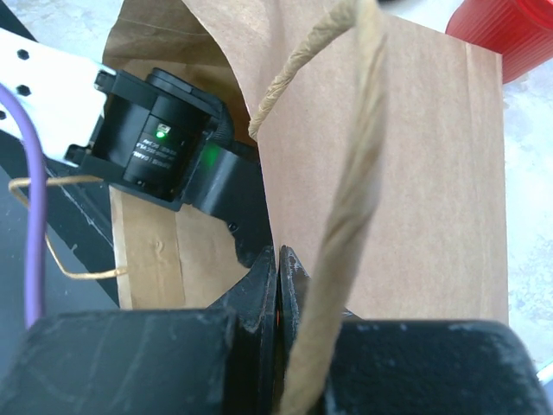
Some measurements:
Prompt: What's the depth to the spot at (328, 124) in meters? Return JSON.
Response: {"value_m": 0.203}

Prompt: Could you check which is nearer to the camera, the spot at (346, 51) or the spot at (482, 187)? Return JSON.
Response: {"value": "spot at (346, 51)"}

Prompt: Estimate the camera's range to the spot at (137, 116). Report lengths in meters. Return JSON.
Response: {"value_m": 0.202}

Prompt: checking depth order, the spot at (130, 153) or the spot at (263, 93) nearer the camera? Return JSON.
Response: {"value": "spot at (263, 93)"}

